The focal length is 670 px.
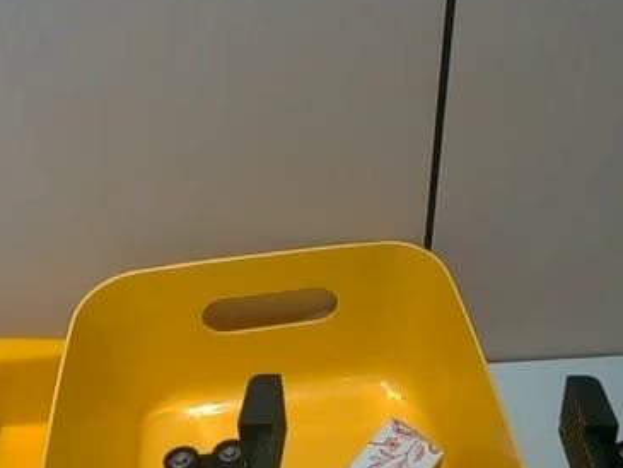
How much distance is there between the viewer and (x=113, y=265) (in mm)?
397

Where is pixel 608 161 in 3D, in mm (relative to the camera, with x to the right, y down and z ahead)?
(157, -39, 343)

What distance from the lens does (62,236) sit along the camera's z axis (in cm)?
38.1

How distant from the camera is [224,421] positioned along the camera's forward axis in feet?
1.44

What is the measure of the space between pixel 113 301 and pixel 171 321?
1.48 inches

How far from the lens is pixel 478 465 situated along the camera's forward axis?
1.089 feet

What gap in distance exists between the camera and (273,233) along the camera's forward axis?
380mm

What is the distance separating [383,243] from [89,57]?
0.18m

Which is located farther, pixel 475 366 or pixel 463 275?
pixel 463 275

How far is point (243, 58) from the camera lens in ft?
1.00

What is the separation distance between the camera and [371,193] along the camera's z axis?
36.1 cm

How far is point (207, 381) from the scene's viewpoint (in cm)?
43.9

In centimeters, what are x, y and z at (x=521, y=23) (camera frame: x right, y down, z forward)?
(9.3, -9.3, 29.1)

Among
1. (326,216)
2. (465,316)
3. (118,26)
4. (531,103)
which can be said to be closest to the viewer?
(118,26)

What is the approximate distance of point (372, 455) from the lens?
34.7 centimetres

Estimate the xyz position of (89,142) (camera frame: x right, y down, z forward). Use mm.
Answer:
(-106, -44, 337)

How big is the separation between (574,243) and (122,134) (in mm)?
257

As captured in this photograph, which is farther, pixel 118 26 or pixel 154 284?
pixel 154 284

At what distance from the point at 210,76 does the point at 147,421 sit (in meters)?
0.23

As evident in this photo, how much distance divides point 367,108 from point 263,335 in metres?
0.17

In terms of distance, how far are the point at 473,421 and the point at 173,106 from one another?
0.704 ft

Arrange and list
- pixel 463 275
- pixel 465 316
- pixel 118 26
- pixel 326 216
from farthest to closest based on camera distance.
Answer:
pixel 463 275, pixel 326 216, pixel 465 316, pixel 118 26
